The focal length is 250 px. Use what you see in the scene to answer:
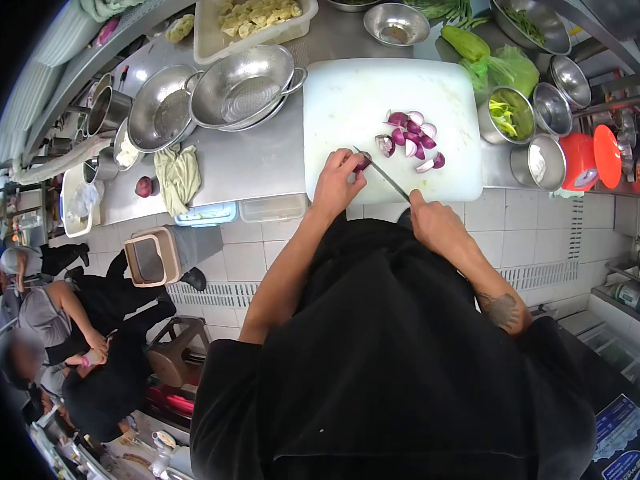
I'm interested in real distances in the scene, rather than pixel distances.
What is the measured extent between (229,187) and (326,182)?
0.896 ft

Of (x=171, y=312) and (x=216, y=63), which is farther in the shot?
(x=171, y=312)

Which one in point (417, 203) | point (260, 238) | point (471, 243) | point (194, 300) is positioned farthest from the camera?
point (194, 300)

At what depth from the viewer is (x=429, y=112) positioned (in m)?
0.442

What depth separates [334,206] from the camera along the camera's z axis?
0.433 m

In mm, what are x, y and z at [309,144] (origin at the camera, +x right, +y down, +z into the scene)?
(-27, -203, 500)

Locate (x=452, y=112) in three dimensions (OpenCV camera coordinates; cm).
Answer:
(28.0, -28.9, 43.6)

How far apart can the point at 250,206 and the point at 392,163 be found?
2.123 feet

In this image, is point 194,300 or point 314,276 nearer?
point 314,276

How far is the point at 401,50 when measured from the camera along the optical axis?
1.474 feet

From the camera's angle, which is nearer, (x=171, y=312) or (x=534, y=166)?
(x=534, y=166)

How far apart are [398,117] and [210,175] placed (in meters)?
0.464

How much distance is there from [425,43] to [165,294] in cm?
219.6

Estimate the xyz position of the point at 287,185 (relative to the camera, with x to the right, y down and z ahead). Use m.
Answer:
(-0.076, -0.123, 0.551)

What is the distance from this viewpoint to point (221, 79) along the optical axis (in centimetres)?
46.4

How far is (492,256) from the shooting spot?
126.6 cm

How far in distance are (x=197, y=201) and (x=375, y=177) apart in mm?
449

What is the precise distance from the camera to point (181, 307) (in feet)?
5.622

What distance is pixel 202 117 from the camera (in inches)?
18.50

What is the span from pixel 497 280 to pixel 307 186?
405 millimetres

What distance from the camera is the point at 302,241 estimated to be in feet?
1.392

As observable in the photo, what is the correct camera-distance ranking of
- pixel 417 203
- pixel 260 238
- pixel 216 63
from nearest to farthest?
pixel 417 203, pixel 216 63, pixel 260 238

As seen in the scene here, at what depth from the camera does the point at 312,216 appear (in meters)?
0.437
